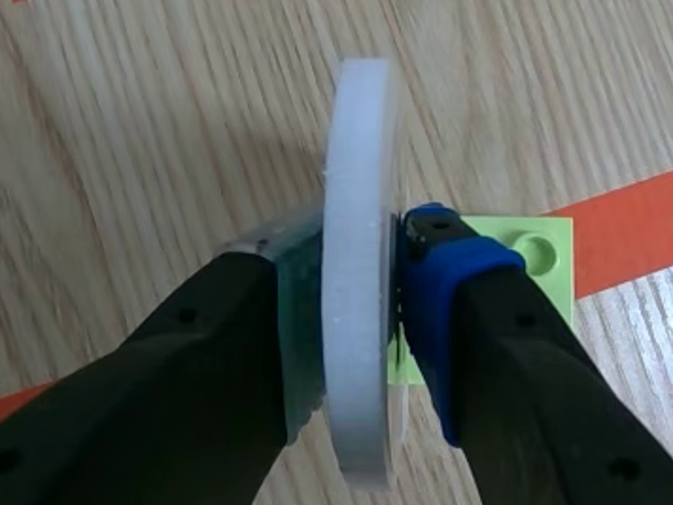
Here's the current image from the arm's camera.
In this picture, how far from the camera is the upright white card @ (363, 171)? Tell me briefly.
The depth is 94 millimeters.
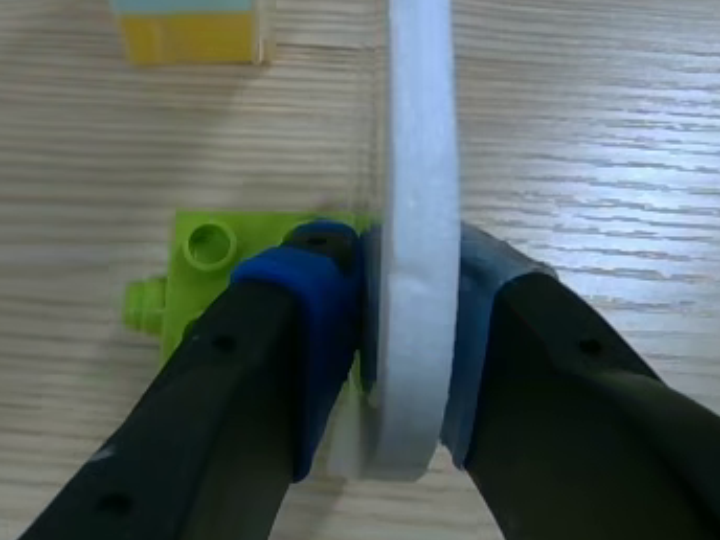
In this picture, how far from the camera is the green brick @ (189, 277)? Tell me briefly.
The depth is 176 millimeters.
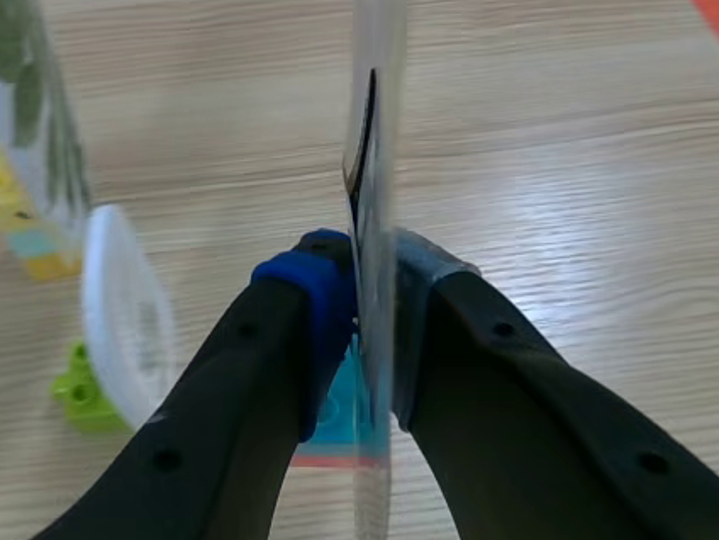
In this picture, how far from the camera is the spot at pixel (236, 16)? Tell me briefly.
The depth is 401 millimeters.
